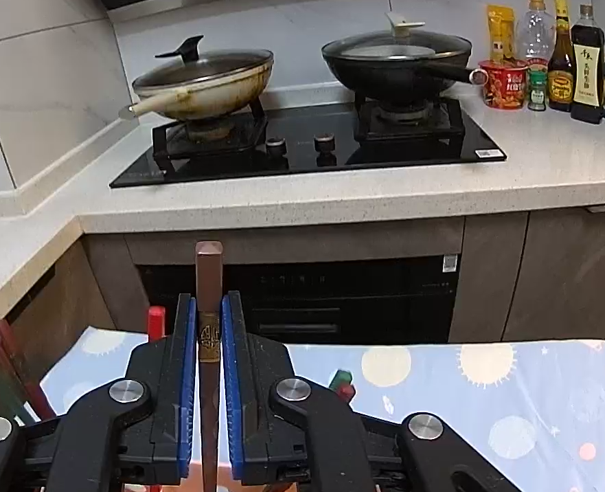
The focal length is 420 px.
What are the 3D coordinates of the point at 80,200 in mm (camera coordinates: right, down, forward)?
(-428, -83, 744)

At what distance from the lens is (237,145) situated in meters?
0.857

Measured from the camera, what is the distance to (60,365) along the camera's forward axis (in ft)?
1.489

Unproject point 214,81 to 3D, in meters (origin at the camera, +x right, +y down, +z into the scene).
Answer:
(-0.161, -0.314, 0.760)

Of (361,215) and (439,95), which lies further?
(439,95)

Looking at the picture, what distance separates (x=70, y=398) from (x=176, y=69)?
68.2cm

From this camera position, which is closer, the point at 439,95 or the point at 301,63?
the point at 439,95

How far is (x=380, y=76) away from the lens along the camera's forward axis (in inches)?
29.06

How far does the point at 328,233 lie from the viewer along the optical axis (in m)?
0.680

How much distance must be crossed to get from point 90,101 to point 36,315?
2.027 ft

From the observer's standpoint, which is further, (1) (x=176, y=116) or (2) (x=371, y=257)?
(1) (x=176, y=116)

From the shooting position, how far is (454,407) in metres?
0.377

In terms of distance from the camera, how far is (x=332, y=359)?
1.433ft

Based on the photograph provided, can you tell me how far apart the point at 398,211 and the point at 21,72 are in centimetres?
77.4

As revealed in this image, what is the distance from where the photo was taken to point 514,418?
0.353 meters

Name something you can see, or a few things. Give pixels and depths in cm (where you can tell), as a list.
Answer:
- brown chopstick [209, 401]
- pale blue patterned cloth [518, 401]: 36.7 cm

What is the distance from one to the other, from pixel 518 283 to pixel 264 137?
0.601 metres

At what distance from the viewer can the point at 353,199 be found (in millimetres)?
637
